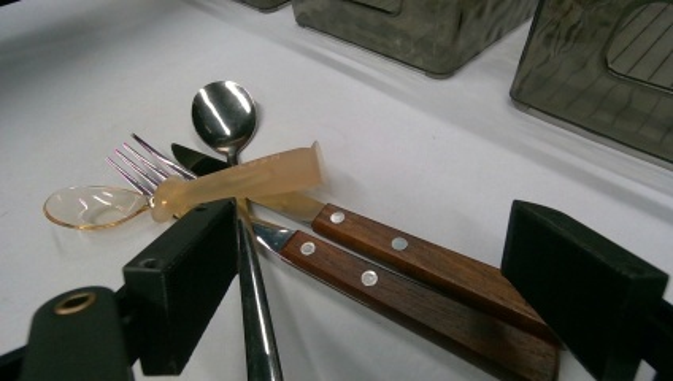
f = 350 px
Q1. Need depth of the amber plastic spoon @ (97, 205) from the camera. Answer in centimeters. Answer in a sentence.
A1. From the viewpoint of this photo, the amber plastic spoon @ (97, 205) is 17.2cm away.

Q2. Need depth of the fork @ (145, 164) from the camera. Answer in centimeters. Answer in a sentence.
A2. From the viewpoint of this photo, the fork @ (145, 164) is 19.0cm away.

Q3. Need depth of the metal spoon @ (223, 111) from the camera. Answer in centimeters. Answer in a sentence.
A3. From the viewpoint of this photo, the metal spoon @ (223, 111) is 19.7cm away.

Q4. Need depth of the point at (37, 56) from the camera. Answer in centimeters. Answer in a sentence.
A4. From the viewpoint of this photo, the point at (37, 56) is 30.6cm away.

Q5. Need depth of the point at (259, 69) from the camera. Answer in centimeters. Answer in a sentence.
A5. From the viewpoint of this photo, the point at (259, 69) is 24.4cm away.

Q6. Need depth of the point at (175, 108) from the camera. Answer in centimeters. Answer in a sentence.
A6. From the viewpoint of this photo, the point at (175, 108) is 22.3cm away.

